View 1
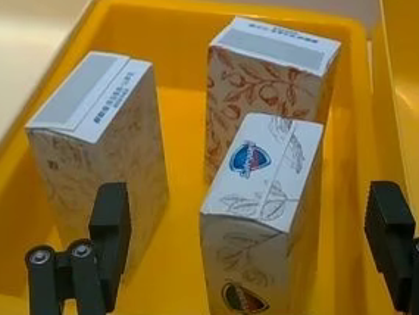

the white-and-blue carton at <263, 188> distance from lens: 0.219 m
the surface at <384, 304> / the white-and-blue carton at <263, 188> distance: 0.062 m
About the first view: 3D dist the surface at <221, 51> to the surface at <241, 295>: 0.120 m
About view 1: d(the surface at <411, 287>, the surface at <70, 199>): 0.168 m
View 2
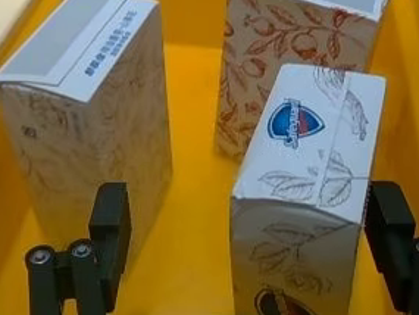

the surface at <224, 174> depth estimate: 0.290 m
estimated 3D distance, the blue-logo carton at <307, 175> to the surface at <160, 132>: 0.107 m
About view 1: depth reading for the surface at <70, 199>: 0.271 m
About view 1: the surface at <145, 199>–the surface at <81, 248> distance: 0.156 m
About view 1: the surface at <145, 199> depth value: 0.312 m
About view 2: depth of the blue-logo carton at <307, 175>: 0.155 m
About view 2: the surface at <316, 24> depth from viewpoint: 0.224 m
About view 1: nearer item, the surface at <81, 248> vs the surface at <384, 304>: the surface at <81, 248>
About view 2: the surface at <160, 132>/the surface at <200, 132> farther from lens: the surface at <200, 132>
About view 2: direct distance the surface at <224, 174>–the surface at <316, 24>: 0.096 m
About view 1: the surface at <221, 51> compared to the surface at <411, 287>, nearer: the surface at <411, 287>
